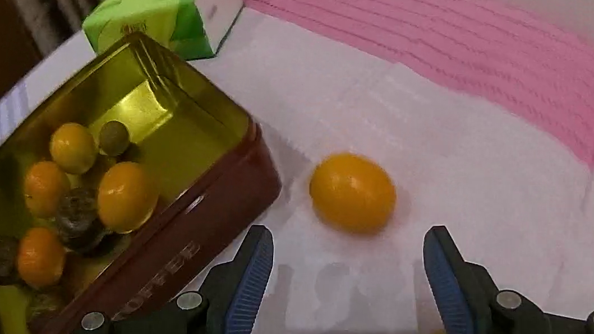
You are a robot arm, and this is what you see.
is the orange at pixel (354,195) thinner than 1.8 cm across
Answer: No.
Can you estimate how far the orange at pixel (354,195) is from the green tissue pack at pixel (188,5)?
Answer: 19.4 cm.
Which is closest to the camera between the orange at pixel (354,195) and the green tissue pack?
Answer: The orange.
